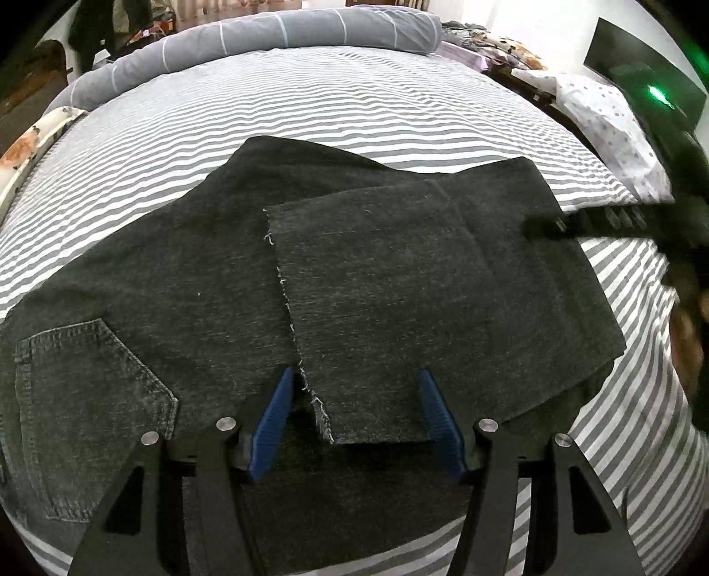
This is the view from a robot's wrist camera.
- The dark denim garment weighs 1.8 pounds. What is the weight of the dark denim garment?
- 1.8 pounds
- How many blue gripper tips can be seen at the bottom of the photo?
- Two
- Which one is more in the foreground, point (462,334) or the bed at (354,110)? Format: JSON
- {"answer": "point (462,334)"}
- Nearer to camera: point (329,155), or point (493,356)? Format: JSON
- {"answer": "point (493,356)"}
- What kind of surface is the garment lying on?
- A bed with a striped cover
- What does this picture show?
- A dark denim garment lies partly folded on a striped bedspread, with black gripper jaws with blue tips in front of it and another dark device at the right.
